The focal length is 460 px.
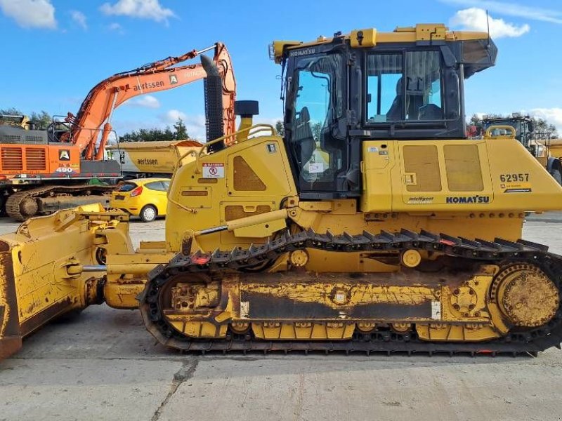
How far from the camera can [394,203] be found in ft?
14.1

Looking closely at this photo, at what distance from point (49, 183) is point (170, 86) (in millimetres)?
5521

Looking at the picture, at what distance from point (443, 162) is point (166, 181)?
1289cm

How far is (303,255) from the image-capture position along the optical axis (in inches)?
171

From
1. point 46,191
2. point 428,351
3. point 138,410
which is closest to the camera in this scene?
point 138,410

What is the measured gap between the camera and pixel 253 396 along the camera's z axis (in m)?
3.57

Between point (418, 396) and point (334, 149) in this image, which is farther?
point (334, 149)

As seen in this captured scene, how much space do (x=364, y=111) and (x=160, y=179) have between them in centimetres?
1271

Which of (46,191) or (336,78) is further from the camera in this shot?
(46,191)

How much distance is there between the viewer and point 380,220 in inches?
189

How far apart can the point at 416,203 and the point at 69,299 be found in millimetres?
3869

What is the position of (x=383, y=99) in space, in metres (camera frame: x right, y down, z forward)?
(1.05, -1.13, 4.64)

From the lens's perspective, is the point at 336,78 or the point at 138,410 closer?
the point at 138,410

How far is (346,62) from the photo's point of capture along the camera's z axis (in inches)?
181

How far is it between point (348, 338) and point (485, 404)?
1.30 metres

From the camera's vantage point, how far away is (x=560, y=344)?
466 centimetres

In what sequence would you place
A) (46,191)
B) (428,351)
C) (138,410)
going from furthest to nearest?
(46,191), (428,351), (138,410)

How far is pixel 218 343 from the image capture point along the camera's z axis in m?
4.41

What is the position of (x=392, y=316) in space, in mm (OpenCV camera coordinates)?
(1046, 1000, 4293)

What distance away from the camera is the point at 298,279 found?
441 cm

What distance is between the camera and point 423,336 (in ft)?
14.2

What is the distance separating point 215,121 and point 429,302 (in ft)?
10.6

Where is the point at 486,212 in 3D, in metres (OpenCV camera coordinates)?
(2.04, 0.02, 4.53)
